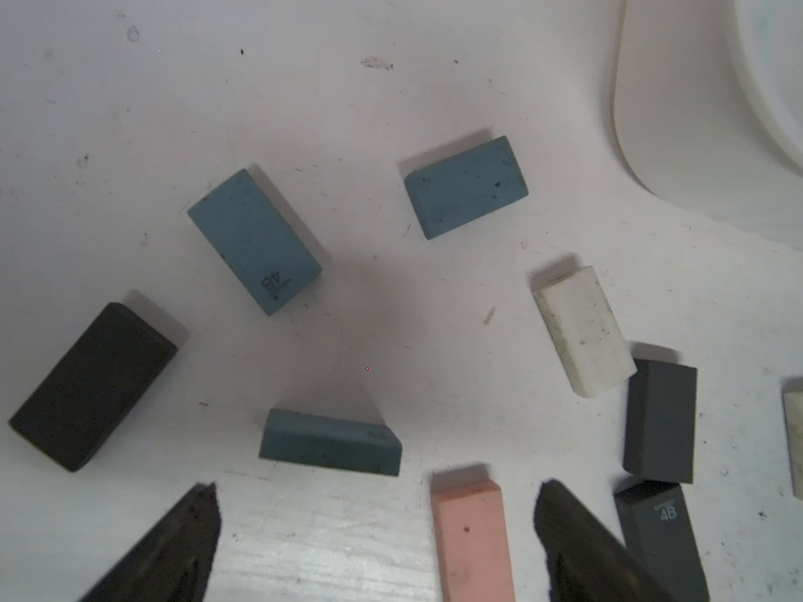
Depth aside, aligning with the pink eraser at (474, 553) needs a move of 37 millimetres to the right and 58 millimetres down.
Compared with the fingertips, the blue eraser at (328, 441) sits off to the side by 13 millimetres to the left.
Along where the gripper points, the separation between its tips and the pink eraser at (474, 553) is 21 millimetres.
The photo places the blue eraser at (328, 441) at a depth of 121 millimetres.
